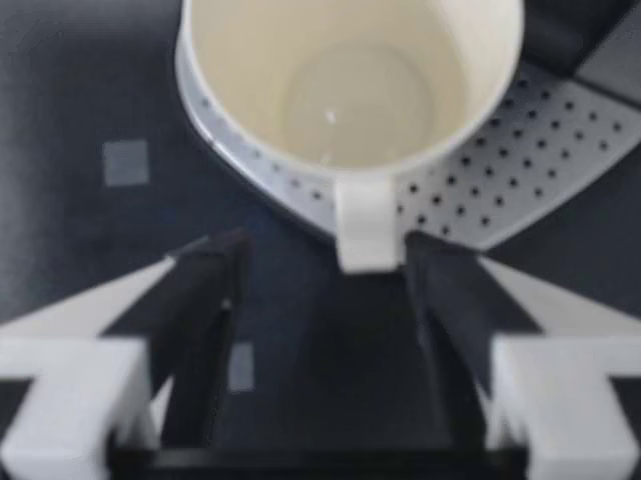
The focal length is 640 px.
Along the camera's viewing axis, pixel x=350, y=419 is 256 mm out.
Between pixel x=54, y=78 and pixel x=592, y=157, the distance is 221 mm.
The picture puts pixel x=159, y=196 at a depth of 269 mm.
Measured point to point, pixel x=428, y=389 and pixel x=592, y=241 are 88 mm apart.
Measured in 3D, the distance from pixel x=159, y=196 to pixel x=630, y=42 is 183 mm.
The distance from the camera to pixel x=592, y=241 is 254 mm.
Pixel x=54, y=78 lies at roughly 276 mm from the camera.
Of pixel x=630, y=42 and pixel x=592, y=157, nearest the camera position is pixel x=630, y=42.
